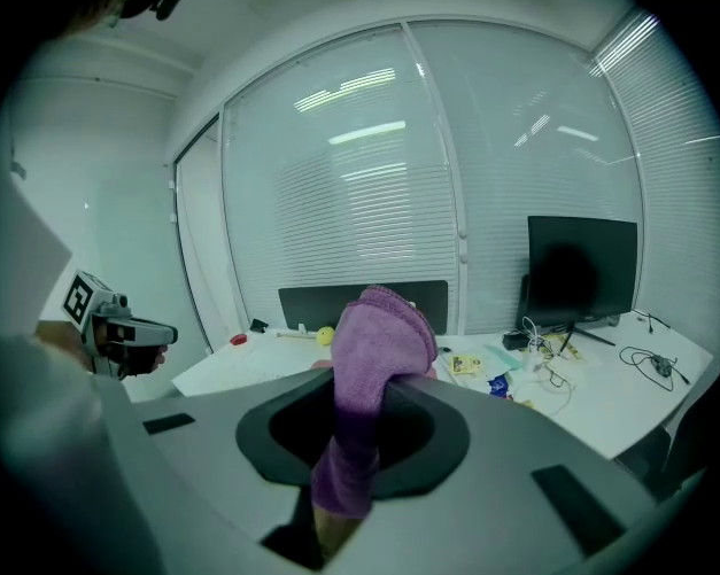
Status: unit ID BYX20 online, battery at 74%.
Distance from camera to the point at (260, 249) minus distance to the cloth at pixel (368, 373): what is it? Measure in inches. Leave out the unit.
30.2
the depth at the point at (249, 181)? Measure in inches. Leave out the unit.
30.4
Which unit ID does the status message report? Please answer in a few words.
The unit ID is BYX20.
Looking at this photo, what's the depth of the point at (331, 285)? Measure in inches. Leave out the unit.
31.0
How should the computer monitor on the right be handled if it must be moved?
Hold its frame or stand, avoiding the screen.
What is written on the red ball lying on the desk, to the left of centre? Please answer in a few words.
The ball there is yellow, not red.
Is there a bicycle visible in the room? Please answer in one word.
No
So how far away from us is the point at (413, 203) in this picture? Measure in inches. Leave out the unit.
23.7
